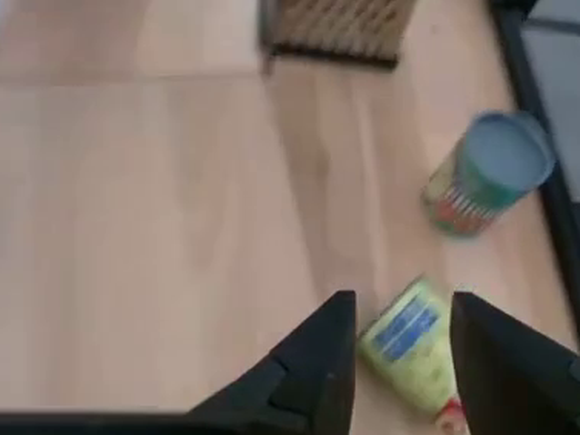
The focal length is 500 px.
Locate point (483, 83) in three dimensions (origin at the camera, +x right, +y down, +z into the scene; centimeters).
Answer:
(18.6, -12.8, 46.6)

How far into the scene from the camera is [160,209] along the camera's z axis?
31.5 centimetres

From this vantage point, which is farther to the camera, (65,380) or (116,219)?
(116,219)

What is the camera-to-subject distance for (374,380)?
1.066 feet

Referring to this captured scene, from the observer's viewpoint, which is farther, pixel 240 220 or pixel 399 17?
pixel 399 17

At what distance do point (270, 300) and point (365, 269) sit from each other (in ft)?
0.31

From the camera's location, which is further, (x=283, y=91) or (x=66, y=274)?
(x=283, y=91)

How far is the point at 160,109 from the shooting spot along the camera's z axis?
347 mm

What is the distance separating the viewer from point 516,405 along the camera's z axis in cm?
6.7

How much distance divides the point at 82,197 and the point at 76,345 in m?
0.09

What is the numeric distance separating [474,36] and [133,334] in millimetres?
425

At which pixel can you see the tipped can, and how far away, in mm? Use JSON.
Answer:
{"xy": [482, 175], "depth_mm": 316}

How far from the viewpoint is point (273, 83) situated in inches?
16.96

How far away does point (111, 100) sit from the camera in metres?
0.34

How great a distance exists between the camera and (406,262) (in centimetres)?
36.8

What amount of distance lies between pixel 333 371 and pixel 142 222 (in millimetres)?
257

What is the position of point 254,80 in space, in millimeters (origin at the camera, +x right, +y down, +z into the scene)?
(-24, -97, 367)

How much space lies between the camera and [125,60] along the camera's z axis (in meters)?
0.42
